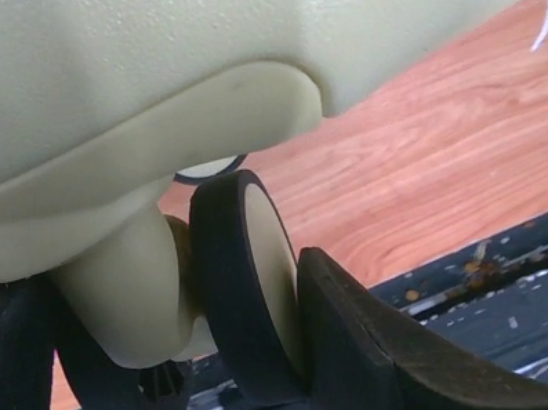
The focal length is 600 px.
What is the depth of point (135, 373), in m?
0.14
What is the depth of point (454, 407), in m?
0.05
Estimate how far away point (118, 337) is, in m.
0.12
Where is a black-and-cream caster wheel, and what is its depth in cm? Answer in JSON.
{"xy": [243, 256], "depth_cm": 12.0}
